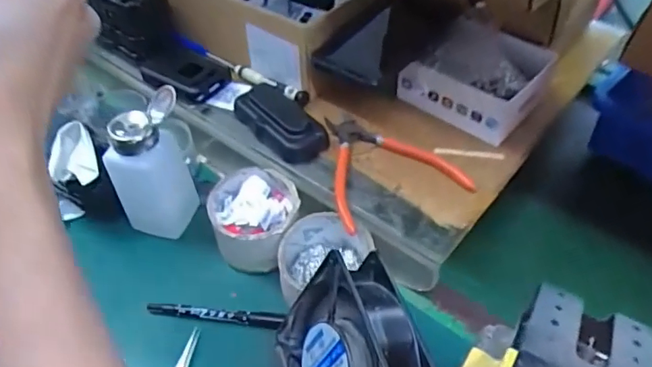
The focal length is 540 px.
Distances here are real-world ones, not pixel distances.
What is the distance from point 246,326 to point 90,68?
0.373m

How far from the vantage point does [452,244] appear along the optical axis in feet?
1.461

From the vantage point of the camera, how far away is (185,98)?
0.565 metres

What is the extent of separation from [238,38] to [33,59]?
0.342 meters

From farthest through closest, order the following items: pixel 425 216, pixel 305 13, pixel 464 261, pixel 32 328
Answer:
1. pixel 305 13
2. pixel 464 261
3. pixel 425 216
4. pixel 32 328

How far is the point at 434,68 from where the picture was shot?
0.516m

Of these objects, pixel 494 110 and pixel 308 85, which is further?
pixel 308 85

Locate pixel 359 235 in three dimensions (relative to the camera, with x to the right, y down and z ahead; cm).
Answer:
(3.0, 4.7, 48.3)

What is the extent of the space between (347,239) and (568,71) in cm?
33.6

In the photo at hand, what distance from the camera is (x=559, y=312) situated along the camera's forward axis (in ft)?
1.000

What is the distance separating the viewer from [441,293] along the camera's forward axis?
485 millimetres

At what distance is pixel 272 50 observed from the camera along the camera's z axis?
0.560 metres

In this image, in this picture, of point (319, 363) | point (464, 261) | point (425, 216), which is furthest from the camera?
point (464, 261)

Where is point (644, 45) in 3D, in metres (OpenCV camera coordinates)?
(0.303, -0.131, 0.513)

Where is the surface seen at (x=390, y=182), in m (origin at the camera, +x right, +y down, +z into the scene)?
(0.059, -0.001, 0.496)

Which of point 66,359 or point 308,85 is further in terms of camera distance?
point 308,85

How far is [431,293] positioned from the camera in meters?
0.486

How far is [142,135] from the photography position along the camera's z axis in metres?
0.453

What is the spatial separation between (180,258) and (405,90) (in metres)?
0.281

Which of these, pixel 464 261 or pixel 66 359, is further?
pixel 464 261

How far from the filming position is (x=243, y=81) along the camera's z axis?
0.595m

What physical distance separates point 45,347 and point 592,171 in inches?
21.22

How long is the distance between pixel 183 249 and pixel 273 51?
0.220 metres
